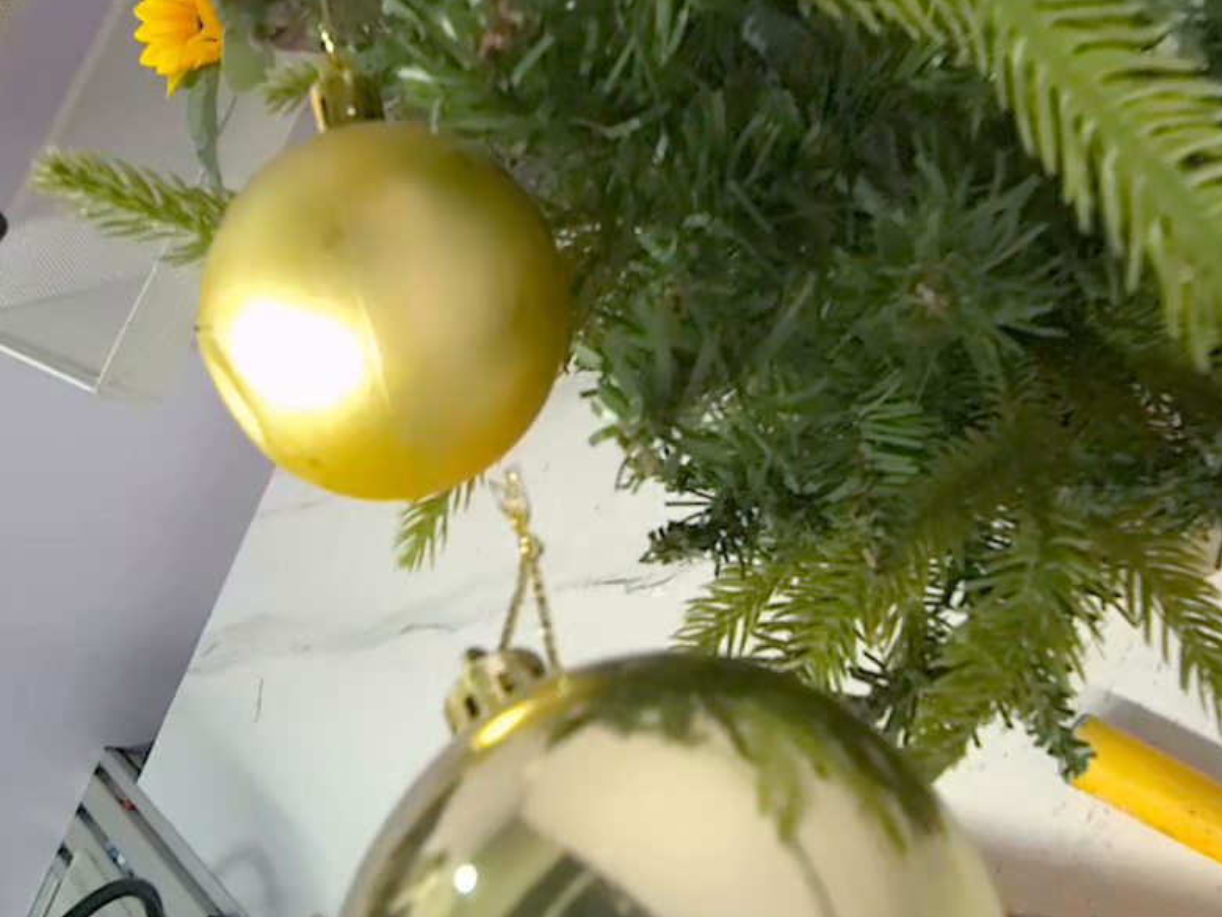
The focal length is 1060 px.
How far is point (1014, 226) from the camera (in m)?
0.17
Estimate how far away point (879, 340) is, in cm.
15.8
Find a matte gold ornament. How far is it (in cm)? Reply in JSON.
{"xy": [384, 309], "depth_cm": 15.5}
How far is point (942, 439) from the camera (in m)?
0.22
